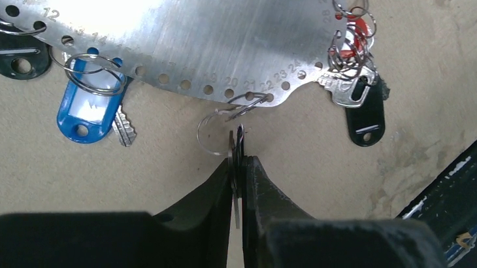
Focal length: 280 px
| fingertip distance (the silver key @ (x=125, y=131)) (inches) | 2.4 |
